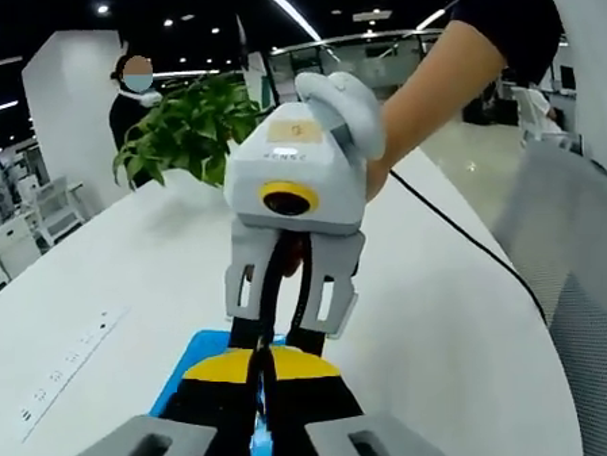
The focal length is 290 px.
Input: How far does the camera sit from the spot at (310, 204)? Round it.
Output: 0.14 meters.
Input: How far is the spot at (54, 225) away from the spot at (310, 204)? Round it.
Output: 2.84 meters.
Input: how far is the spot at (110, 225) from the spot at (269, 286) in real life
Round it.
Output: 0.84 meters.
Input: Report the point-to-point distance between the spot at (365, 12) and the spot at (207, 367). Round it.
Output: 6.45 meters.
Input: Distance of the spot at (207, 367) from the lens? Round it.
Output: 0.09 meters.
